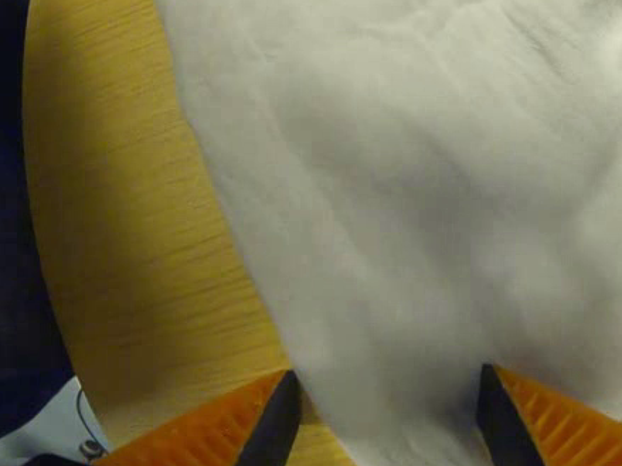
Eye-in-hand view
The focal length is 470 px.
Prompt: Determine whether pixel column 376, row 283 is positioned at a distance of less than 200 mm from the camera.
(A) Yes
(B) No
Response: (A) Yes

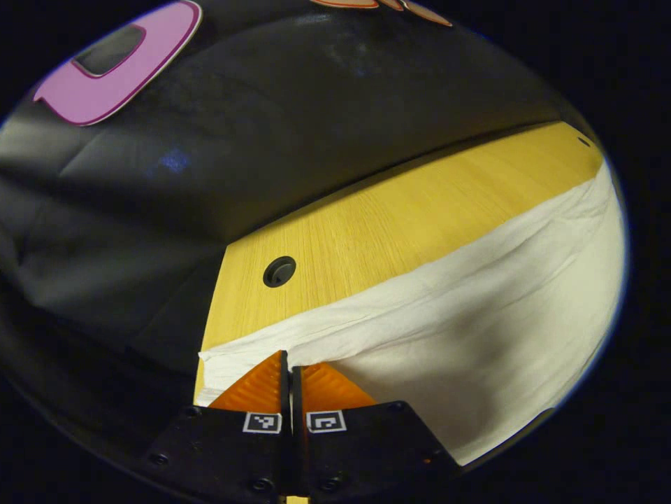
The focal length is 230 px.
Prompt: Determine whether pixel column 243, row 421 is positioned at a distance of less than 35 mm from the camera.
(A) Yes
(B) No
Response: (B) No

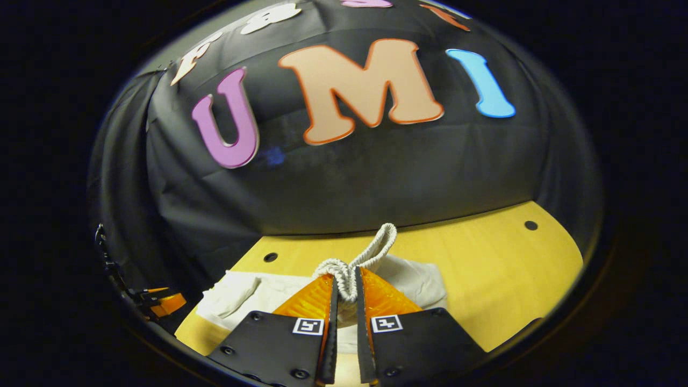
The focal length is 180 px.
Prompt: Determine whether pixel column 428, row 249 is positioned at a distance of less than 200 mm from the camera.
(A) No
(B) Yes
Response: (A) No

